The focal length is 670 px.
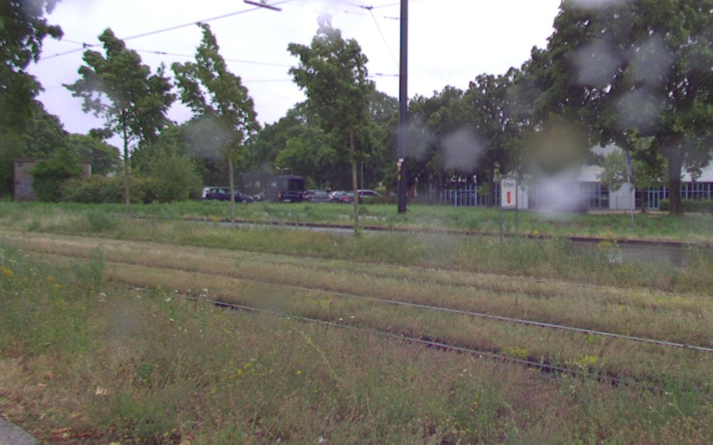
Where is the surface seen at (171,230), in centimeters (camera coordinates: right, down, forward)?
(-559, 22, 2135)

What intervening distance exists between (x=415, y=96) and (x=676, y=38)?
95.9ft

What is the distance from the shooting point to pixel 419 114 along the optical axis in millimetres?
52636

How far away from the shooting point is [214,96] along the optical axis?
20.7 meters

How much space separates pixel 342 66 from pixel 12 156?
144 ft

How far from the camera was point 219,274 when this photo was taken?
39.8 feet

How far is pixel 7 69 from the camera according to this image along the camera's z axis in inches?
295

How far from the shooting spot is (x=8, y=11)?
793 cm

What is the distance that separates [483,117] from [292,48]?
91.9 feet

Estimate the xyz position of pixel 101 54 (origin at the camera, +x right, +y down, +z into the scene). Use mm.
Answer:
(-9117, -5949, 25138)

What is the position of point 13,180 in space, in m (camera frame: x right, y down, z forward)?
(-25.58, -3.24, 53.72)

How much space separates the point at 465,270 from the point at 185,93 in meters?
12.9

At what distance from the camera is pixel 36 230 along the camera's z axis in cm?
2558

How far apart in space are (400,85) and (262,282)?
20.9m

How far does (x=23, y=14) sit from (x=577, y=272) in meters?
8.83

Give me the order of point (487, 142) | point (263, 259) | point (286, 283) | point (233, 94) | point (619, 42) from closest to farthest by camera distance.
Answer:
point (286, 283) < point (263, 259) < point (233, 94) < point (619, 42) < point (487, 142)

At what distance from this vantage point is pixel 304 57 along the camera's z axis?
57.1 ft

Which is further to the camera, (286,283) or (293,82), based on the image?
(293,82)

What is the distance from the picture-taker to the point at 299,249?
52.8ft

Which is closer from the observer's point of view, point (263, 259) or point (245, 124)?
point (263, 259)

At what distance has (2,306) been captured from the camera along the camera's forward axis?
777 centimetres

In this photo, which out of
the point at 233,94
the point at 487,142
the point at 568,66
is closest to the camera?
the point at 233,94

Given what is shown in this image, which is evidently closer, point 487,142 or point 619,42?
point 619,42
